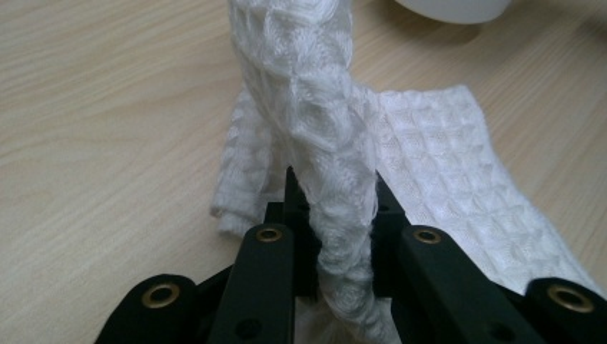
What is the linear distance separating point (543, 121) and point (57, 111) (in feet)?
0.77

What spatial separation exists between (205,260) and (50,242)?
0.173 feet

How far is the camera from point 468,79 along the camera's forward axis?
0.17 meters

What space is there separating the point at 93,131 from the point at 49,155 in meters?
0.02

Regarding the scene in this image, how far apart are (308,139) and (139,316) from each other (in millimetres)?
47

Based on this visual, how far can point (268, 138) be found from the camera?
4.33 inches

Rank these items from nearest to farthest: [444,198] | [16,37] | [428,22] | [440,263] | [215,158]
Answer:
1. [440,263]
2. [444,198]
3. [215,158]
4. [16,37]
5. [428,22]

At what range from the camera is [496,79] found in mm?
174

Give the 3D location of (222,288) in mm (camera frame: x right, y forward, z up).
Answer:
(-18, 69, -26)

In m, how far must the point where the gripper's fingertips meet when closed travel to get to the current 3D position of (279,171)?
0.02

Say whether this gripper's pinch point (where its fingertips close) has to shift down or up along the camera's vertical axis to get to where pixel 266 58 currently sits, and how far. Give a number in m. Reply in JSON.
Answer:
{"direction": "up", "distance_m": 0.032}

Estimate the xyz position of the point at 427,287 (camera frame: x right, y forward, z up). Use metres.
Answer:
(0.023, 0.057, -0.022)

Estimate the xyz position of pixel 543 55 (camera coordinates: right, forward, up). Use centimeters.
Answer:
(15.0, 19.1, 7.2)

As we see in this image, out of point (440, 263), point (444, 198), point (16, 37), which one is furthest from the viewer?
point (16, 37)

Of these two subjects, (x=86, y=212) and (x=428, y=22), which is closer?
(x=86, y=212)

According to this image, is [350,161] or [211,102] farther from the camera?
[211,102]

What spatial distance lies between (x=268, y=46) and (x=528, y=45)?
20.4cm

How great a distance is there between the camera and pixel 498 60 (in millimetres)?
183

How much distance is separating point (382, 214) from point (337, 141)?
2.1cm

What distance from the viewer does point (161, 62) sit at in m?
0.15

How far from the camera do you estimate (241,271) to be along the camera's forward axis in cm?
6.0

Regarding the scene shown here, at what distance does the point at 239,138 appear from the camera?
117 mm

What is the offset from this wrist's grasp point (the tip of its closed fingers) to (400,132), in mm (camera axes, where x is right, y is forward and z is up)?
(28, 9, 22)

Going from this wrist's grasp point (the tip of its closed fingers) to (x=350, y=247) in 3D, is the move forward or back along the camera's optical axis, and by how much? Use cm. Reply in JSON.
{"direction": "back", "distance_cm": 3.9}

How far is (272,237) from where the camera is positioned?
73mm

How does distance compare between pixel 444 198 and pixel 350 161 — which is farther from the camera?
pixel 444 198

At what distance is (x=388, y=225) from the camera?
0.08 meters
